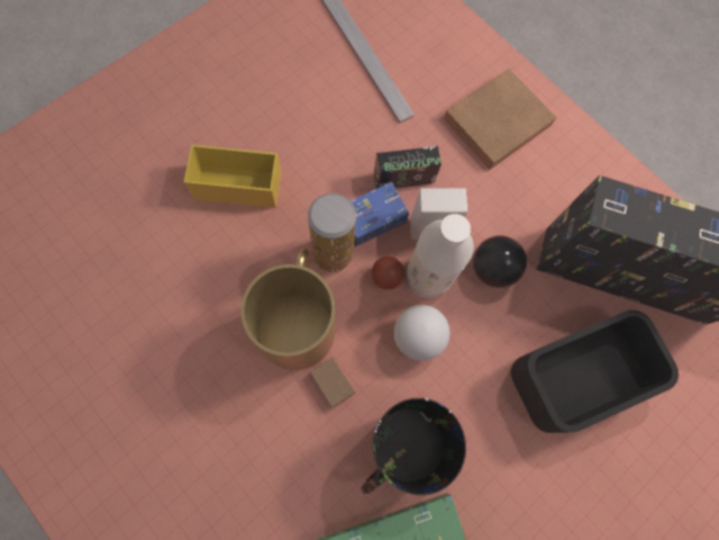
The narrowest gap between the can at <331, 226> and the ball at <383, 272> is 2.9 centimeters.
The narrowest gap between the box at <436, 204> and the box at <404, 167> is 4.6 centimeters.
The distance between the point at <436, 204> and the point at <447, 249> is 9.1 centimeters.
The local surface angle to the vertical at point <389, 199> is 90°.
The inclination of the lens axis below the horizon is 73°.
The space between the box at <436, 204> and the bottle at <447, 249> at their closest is 2.0 centimeters.
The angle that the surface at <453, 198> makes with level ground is 0°.
